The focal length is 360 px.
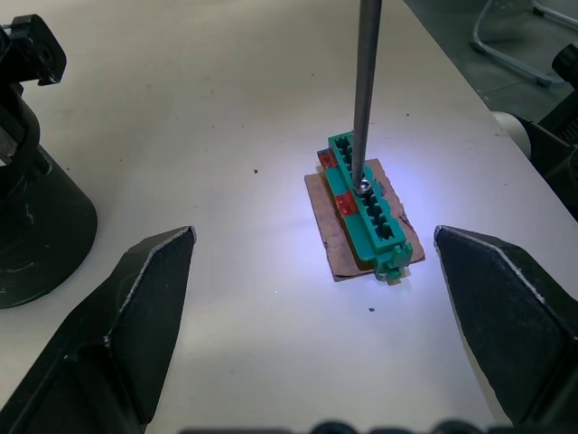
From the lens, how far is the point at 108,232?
0.121 m

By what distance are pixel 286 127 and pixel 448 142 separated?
0.061 meters

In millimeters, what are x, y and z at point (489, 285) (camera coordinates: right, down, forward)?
(43, 15, 75)

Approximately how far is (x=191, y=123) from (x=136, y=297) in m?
0.100

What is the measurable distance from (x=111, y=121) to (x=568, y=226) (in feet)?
0.576

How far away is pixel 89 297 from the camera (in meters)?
0.065

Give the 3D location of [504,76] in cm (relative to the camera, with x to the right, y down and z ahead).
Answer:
(62.1, -40.0, 100.1)

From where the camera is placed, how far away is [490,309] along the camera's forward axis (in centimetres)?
7.4

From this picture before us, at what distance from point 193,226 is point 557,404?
0.335ft

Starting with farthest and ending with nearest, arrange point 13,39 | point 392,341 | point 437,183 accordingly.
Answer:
point 437,183, point 392,341, point 13,39

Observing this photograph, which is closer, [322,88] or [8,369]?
[8,369]

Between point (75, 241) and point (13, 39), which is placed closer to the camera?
point (13, 39)

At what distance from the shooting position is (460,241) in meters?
0.086

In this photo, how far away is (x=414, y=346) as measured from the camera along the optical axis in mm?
91

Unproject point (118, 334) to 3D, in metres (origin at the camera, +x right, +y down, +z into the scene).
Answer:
(-0.029, 0.020, 0.059)

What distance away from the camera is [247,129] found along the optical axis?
5.62 inches

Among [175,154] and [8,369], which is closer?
[8,369]

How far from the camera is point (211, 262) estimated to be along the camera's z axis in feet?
0.363

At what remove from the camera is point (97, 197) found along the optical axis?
13.0 centimetres

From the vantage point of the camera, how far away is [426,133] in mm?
133

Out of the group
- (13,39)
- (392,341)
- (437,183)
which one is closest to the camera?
(13,39)

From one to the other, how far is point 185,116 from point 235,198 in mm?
53
